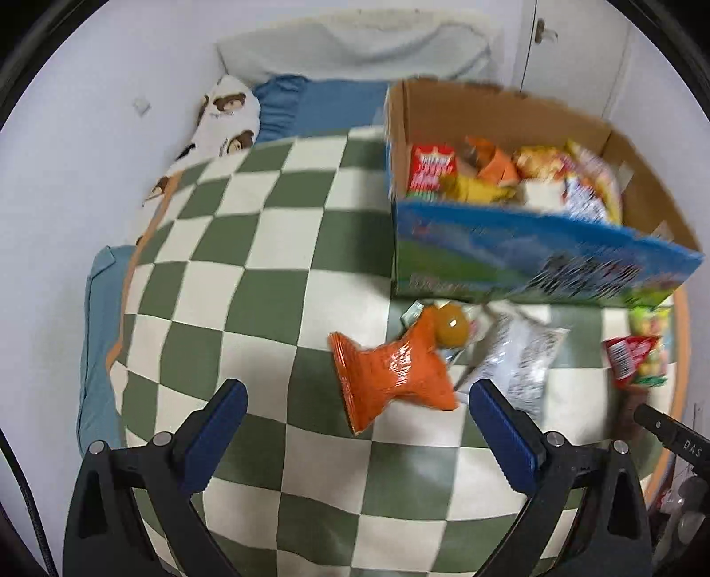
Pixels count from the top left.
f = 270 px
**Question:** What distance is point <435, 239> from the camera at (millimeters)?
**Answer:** 159 millimeters

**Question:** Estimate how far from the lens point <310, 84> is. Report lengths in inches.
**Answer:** 42.8 inches

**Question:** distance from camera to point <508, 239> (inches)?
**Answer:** 5.8 inches

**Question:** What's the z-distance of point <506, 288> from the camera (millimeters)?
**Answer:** 196 millimeters

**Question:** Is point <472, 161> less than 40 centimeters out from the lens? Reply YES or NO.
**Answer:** YES

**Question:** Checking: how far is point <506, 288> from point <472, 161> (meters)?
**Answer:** 0.192 meters

